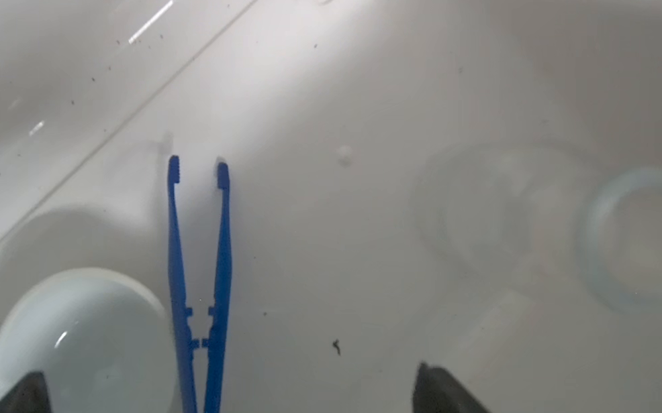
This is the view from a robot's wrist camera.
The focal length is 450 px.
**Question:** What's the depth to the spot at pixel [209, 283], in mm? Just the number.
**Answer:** 177

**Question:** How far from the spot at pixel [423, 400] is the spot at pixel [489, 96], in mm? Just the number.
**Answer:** 138

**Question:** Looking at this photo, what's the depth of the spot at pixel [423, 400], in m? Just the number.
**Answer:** 0.103

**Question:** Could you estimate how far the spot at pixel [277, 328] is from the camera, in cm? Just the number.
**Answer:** 18.9

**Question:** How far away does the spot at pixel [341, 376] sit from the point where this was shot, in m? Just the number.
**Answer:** 0.201

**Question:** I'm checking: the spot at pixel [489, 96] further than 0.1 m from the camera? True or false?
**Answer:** true

